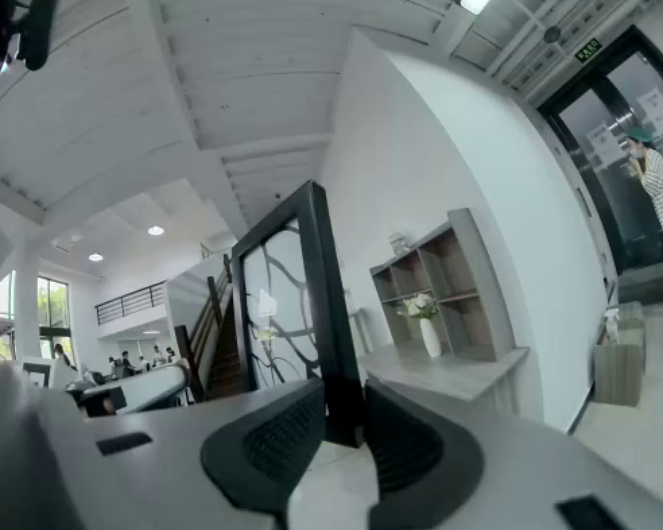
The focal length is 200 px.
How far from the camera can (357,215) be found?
1.794 meters

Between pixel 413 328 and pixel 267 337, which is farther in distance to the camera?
pixel 413 328

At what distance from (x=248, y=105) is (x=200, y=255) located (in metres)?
5.681

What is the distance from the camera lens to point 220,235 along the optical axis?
666.0 centimetres

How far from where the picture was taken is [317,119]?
1.814 meters

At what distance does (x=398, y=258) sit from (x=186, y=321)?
149.83 inches

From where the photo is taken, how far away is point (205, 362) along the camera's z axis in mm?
3304

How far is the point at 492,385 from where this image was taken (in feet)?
1.540

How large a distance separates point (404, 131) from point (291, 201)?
1.138 m

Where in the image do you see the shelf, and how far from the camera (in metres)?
[453,297], 0.767 metres

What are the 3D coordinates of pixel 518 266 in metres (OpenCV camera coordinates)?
(0.686, -0.009, 0.581)

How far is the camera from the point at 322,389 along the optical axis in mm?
96

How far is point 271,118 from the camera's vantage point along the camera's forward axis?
1.652 m

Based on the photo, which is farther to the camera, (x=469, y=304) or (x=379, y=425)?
(x=469, y=304)

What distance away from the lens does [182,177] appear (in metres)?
1.692

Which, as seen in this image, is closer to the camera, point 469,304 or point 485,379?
point 485,379

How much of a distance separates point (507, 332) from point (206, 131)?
8.120 feet

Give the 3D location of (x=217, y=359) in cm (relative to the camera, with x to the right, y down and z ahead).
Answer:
(-241.9, 192.8, 369.9)
